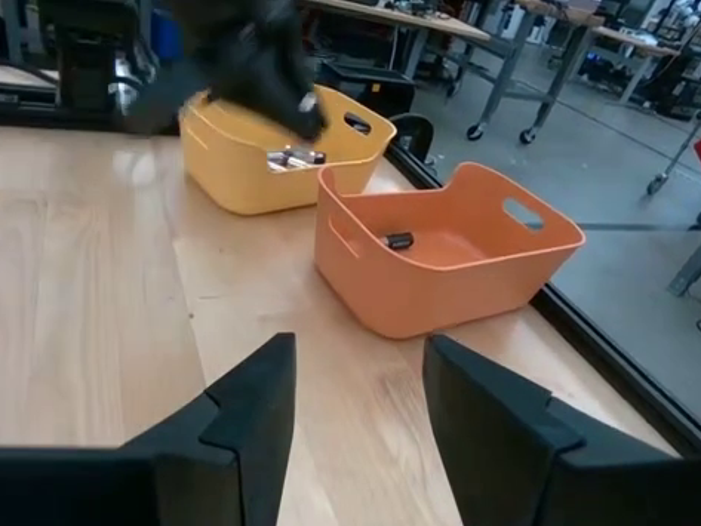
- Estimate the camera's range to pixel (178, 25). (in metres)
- about 0.268 metres
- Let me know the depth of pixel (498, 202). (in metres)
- about 0.465 metres
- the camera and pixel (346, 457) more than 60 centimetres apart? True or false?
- false
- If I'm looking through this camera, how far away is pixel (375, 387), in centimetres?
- about 31.7 centimetres
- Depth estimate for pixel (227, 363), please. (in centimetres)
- about 29.9 centimetres
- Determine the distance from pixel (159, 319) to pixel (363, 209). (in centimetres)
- about 20.5 centimetres
